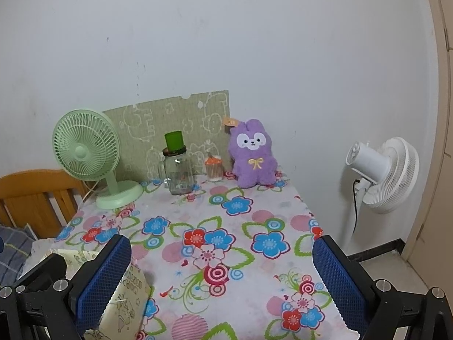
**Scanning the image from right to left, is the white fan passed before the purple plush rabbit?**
Yes.

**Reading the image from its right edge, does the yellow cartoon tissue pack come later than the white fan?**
Yes.

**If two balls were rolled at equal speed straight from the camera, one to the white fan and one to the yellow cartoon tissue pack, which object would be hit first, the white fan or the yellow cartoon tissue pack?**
The yellow cartoon tissue pack.

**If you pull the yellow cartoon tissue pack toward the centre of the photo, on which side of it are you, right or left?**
Right.

